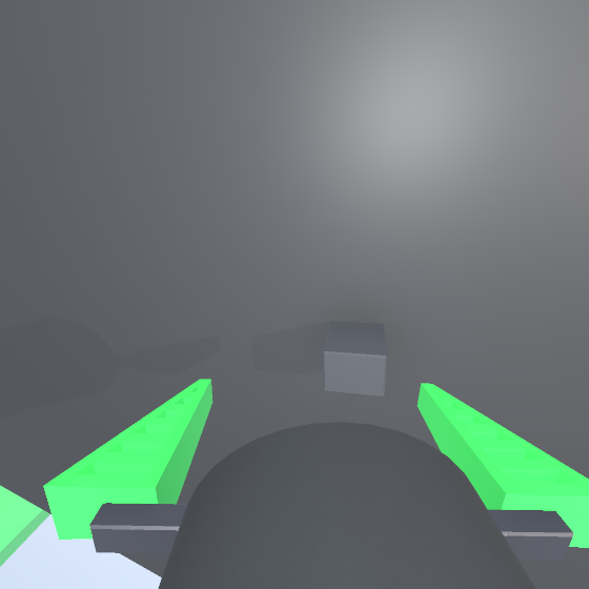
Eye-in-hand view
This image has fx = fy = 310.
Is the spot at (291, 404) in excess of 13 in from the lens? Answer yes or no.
no

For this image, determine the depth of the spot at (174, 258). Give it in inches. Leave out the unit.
9.3

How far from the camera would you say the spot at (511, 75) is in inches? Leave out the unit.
6.2

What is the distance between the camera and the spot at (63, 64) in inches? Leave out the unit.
8.1

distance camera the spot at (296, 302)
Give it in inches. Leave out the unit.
8.9

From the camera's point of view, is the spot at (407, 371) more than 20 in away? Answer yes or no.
no

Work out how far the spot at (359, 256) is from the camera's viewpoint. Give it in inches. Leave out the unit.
8.1

